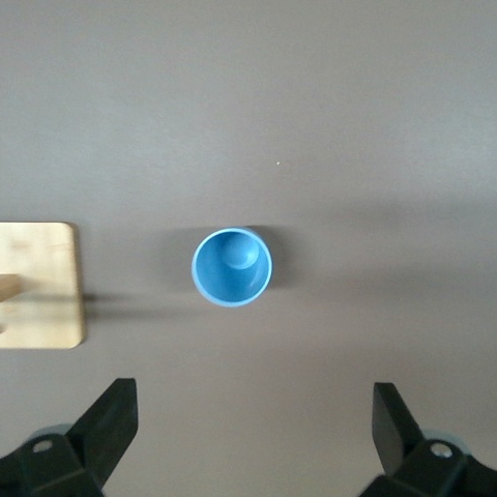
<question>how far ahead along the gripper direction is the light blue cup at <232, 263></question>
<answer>13.1 in</answer>
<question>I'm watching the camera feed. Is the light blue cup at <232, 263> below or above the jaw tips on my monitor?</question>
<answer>Above</answer>
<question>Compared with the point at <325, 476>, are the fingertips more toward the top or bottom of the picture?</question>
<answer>Top</answer>
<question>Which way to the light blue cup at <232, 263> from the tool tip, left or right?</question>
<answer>Left</answer>
